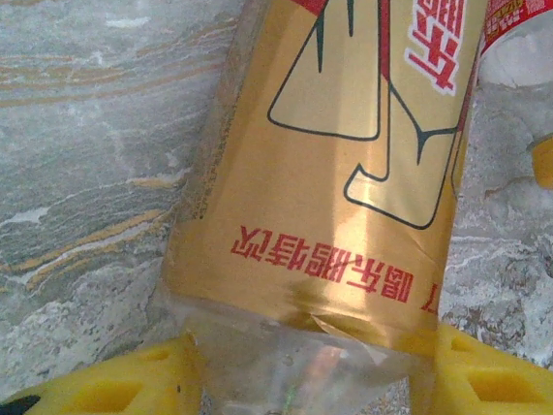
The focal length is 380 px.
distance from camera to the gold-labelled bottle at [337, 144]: 7.7 cm
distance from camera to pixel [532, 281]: 17.1 cm
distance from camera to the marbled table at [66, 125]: 11.5 cm
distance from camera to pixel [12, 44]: 11.5 cm
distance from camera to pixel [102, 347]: 10.4 cm
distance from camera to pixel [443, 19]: 8.8 cm
